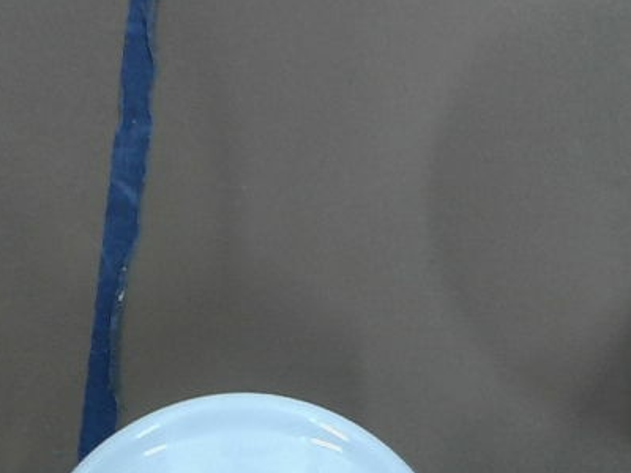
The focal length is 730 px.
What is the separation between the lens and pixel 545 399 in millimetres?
199

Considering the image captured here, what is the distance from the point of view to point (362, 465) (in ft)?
0.60

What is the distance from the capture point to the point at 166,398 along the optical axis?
189mm

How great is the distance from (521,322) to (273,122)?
83 millimetres

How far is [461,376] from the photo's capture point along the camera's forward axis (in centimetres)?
19.7

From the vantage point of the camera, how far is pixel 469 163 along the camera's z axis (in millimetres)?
199

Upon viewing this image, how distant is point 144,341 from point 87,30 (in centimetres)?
8.4

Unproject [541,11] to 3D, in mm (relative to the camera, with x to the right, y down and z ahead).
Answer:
(61, -61, 203)

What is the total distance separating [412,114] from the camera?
198 mm

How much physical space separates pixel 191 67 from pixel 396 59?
55 mm

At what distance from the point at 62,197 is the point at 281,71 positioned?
6.7 cm

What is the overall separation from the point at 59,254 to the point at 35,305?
0.01 m

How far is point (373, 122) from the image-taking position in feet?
0.65

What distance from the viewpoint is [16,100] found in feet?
0.61

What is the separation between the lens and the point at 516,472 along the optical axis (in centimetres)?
19.8

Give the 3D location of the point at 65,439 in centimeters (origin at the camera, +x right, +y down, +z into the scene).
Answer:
(-6.4, 5.2, 18.6)

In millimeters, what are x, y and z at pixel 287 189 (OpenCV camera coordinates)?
(-7, -12, 194)
